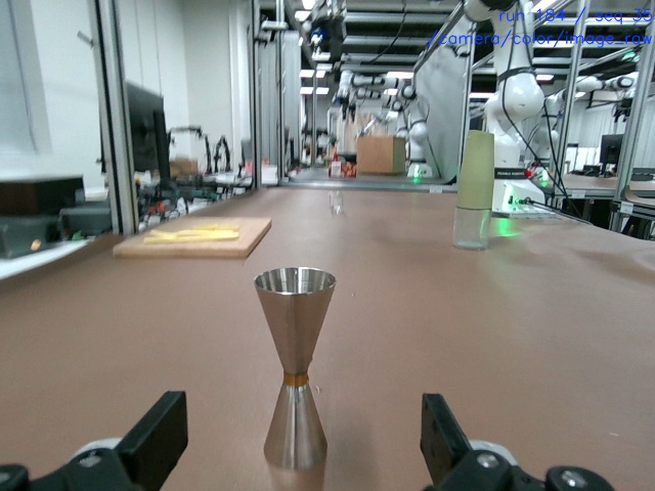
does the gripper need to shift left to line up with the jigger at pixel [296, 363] yes
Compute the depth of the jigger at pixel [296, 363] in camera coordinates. ~24.1 cm
